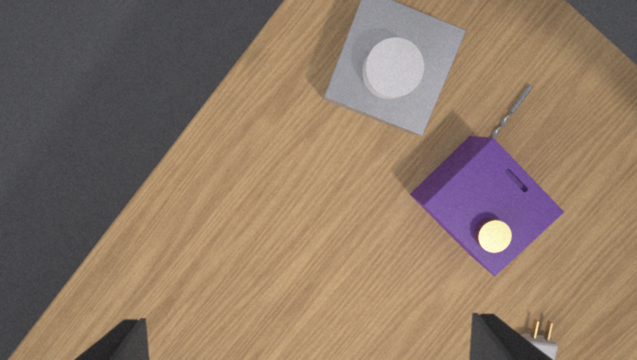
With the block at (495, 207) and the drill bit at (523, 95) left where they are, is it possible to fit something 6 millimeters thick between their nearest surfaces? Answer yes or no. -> No
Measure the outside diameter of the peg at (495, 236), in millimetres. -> 25
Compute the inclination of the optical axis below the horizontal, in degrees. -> 83
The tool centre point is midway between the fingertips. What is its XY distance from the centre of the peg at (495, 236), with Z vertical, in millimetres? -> 140
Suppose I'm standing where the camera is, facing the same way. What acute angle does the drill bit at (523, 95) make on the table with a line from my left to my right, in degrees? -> 55
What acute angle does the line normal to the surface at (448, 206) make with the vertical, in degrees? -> 0
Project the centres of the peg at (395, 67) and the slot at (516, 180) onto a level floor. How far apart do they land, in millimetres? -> 130
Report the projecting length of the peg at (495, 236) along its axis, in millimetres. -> 11
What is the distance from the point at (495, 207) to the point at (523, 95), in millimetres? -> 108
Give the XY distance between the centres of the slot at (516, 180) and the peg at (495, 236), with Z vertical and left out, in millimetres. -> 46
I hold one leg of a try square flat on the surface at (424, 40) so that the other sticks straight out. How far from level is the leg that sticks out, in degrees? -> 90
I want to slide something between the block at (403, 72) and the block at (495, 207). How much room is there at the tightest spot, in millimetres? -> 38
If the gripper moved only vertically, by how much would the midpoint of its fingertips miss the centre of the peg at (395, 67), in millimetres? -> 120
